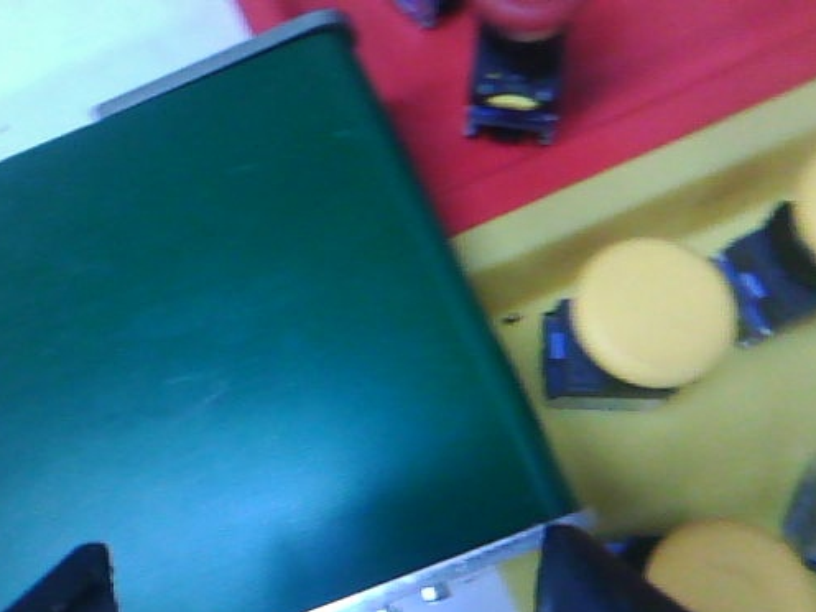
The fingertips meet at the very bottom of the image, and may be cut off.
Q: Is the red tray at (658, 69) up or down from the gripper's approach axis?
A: Up.
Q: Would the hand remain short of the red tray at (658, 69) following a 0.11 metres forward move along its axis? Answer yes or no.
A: Yes.
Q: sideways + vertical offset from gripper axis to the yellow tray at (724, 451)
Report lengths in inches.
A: Right 5.1 inches, then down 1.8 inches.
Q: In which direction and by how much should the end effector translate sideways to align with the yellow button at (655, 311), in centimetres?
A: Right 8.0 centimetres.
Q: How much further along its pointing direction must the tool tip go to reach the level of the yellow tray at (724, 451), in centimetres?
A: ~14.6 centimetres.
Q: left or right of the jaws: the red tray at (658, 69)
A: Right.
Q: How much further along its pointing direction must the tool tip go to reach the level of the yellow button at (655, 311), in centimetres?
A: ~9.7 centimetres.
